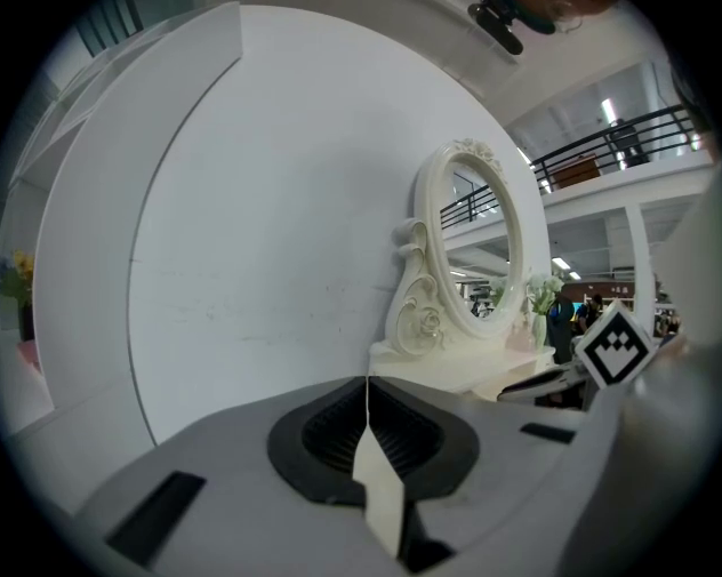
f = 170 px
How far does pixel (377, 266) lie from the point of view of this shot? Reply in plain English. The camera sees pixel (377, 266) at a depth of 40.9cm.
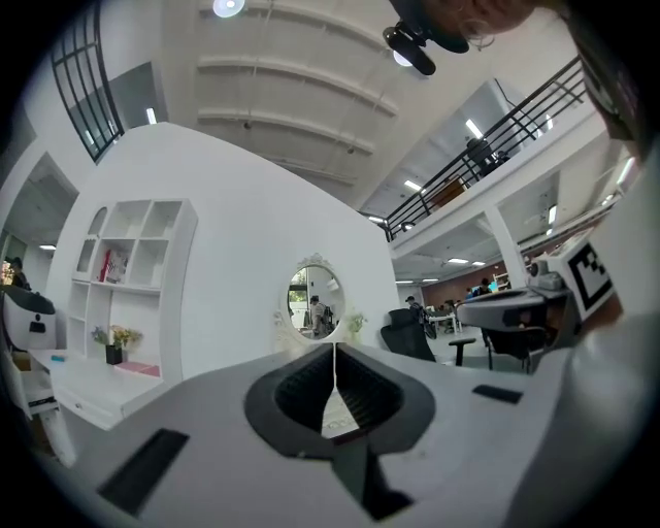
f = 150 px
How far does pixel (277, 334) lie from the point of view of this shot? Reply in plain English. The camera sees pixel (277, 334) at a depth of 95.4cm.
